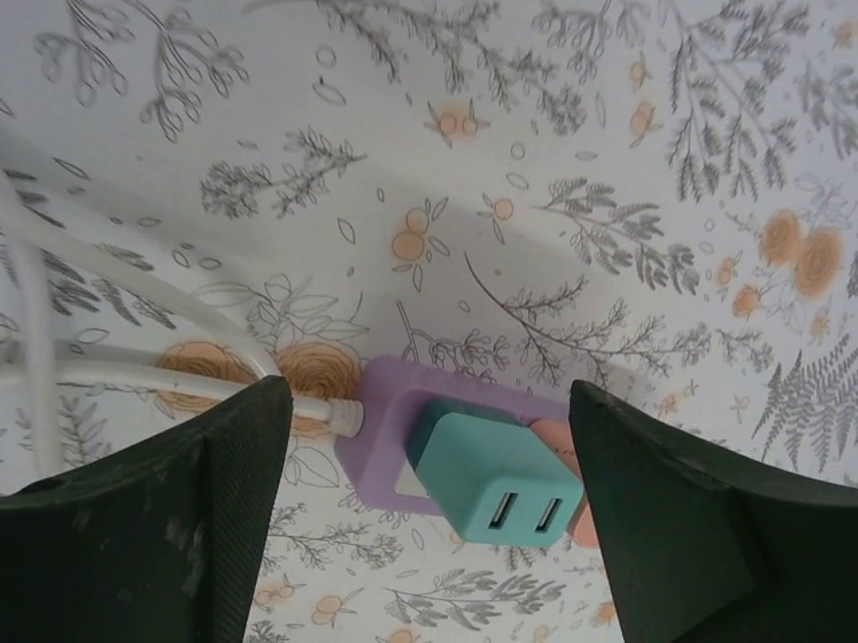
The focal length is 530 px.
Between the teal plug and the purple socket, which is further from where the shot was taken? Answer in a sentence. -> Of the purple socket and the teal plug, the one with the larger depth is the purple socket.
